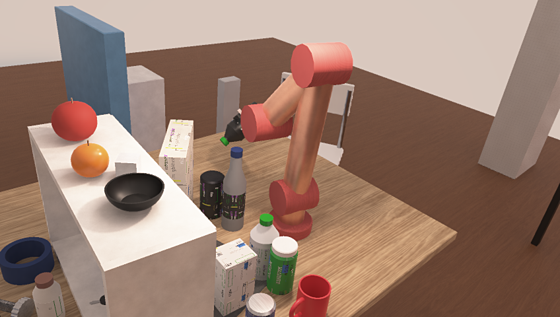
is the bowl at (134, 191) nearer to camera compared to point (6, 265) Yes.
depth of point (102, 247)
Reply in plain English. The depth is 0.589 metres.
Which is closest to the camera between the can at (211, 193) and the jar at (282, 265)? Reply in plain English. I'd say the jar.
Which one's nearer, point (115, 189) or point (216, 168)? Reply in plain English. Point (115, 189) is the nearer one.
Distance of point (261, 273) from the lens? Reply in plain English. Close to 0.978 metres.
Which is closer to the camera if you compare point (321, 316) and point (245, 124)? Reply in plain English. I'd say point (321, 316).
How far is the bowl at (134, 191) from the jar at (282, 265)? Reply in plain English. approx 0.362 metres
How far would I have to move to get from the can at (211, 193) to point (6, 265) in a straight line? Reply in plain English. Looks like 0.473 metres.
